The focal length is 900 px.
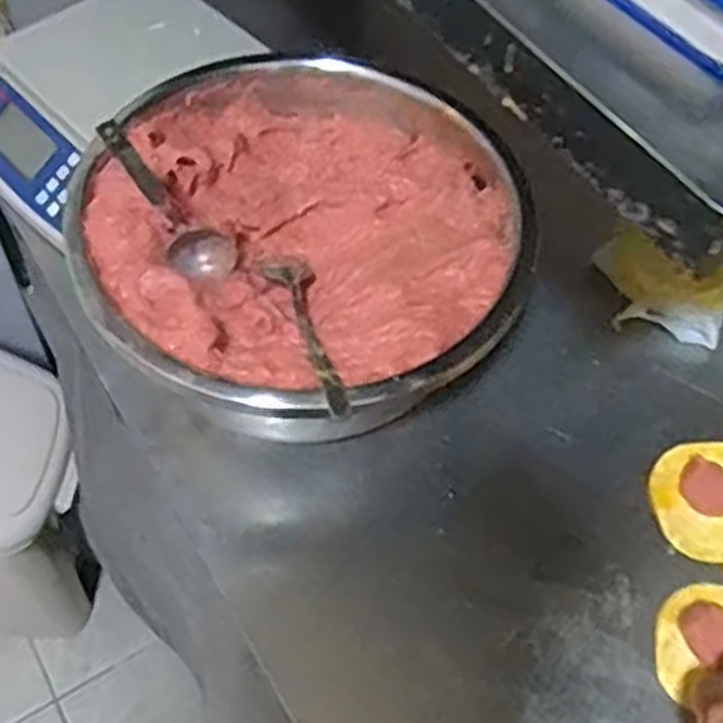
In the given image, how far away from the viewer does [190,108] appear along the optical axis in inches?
24.51

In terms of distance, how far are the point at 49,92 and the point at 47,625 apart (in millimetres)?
922

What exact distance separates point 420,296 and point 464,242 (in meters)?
0.05

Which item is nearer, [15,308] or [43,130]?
[43,130]

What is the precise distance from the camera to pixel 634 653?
0.55 meters

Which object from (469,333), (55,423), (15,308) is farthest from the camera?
(15,308)

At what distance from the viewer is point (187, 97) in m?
0.62

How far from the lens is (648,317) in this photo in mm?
654

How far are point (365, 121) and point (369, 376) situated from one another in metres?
0.26

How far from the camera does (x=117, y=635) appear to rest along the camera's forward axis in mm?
1296

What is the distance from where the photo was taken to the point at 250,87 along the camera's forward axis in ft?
2.08

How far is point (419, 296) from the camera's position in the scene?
0.55m

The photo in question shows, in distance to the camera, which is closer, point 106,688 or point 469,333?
point 469,333

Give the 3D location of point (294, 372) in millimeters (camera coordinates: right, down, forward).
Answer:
(-37, 6, 493)

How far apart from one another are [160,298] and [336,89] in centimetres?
23.9

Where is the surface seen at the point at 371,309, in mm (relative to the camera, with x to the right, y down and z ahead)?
(6, -31, 544)

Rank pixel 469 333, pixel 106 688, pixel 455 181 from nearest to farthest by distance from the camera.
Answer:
pixel 469 333, pixel 455 181, pixel 106 688

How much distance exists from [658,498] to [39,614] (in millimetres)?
1091

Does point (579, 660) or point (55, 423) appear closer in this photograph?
point (579, 660)

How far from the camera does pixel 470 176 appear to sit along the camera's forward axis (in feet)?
2.02

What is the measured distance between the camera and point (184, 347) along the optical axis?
49.8 cm

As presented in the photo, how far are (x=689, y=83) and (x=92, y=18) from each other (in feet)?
1.81

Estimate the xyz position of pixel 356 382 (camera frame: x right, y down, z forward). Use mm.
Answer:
(-3, 12, 503)
